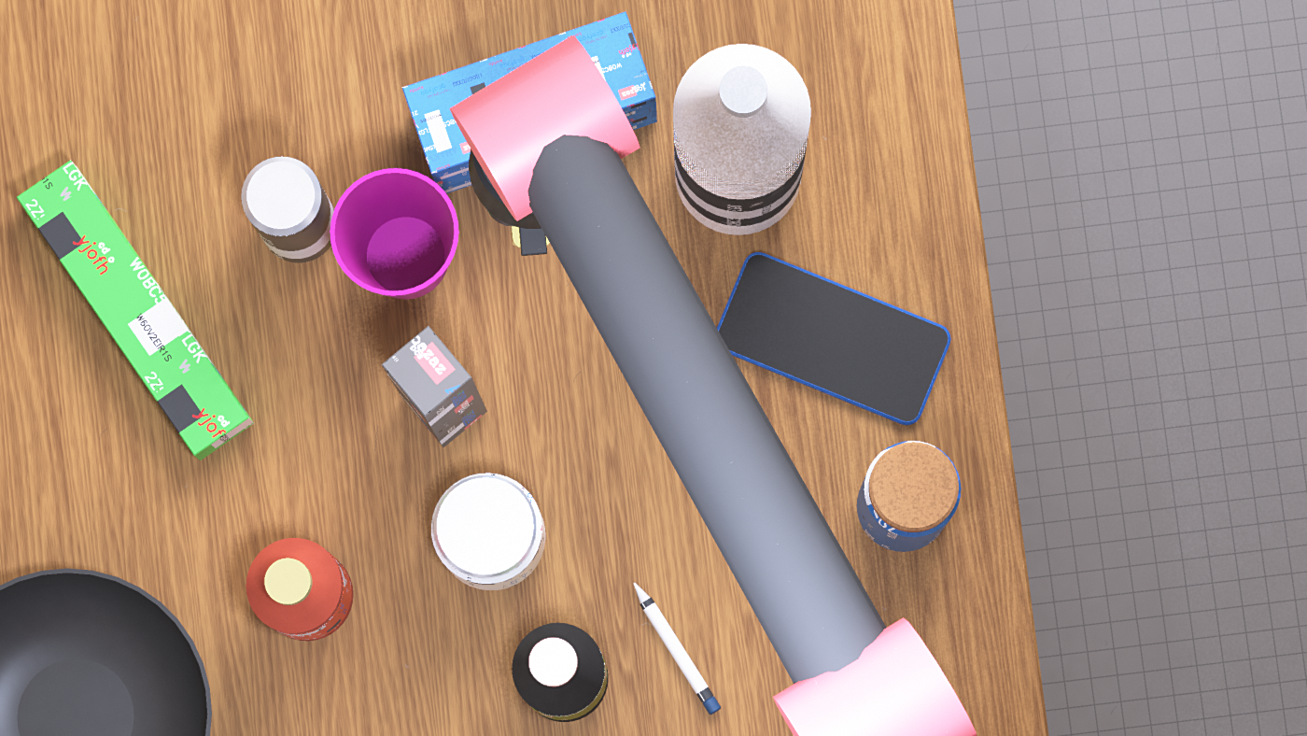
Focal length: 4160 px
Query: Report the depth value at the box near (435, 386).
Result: 2.67 meters
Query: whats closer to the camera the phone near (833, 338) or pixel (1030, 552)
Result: The phone near (833, 338)
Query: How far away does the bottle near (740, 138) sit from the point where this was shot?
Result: 2.62 meters
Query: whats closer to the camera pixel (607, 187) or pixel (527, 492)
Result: Pixel (607, 187)
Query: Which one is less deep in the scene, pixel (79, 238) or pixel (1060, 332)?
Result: Pixel (79, 238)
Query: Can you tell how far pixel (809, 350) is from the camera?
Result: 2.86 meters
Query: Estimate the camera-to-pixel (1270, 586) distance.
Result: 3.52 meters
